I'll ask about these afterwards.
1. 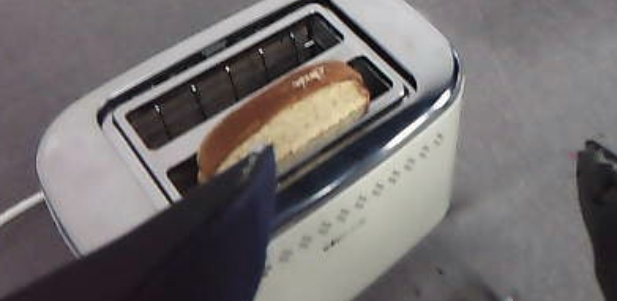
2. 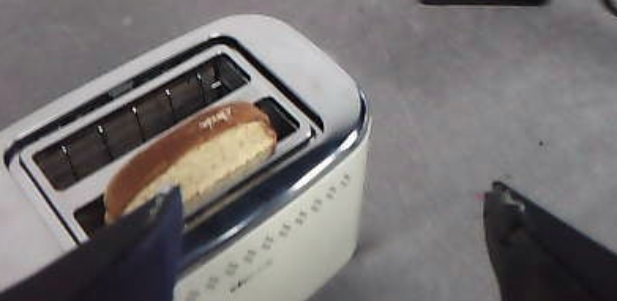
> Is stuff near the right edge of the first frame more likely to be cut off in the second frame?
no
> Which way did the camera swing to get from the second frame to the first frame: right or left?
left
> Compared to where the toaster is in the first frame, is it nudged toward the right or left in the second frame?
left
